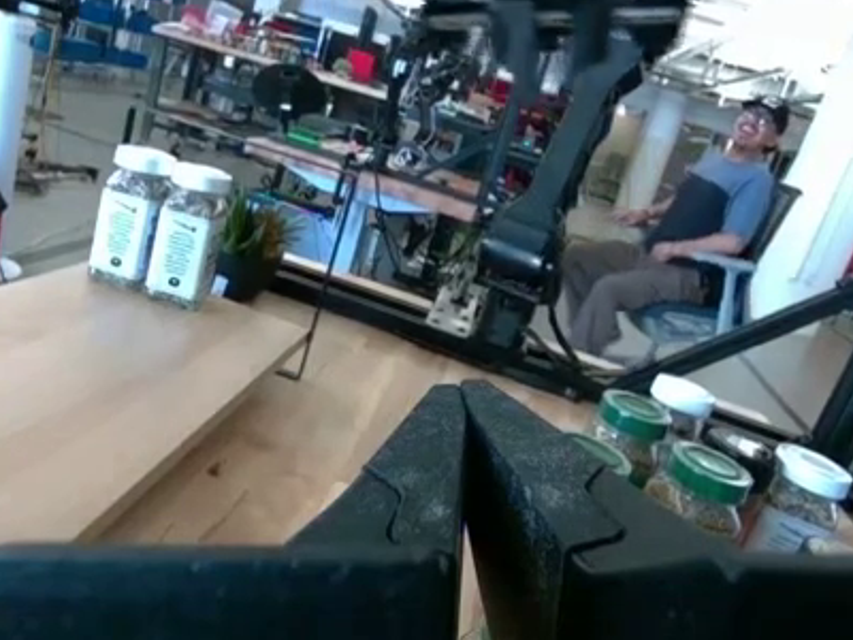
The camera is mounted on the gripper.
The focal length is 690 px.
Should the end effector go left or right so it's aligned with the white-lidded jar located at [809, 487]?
right

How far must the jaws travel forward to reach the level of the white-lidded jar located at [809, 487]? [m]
approx. 0.254 m

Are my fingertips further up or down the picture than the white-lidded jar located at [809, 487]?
up

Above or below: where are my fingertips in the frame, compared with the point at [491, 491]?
above

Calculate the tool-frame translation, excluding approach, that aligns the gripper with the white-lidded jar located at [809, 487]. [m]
0.243 m right, 0.198 m down

